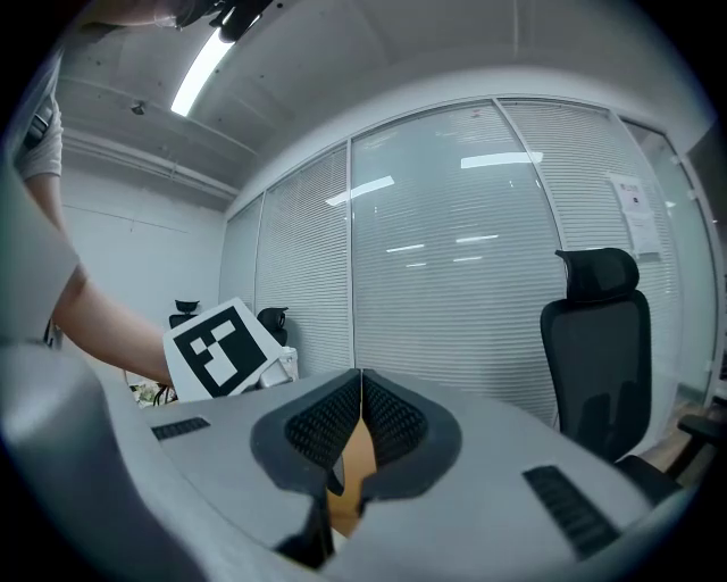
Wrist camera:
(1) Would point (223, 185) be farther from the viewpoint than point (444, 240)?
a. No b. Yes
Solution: b.
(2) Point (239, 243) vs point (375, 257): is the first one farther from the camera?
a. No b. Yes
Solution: b.
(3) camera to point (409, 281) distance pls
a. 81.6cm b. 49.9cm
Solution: a.
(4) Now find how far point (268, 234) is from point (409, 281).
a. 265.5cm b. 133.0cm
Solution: b.
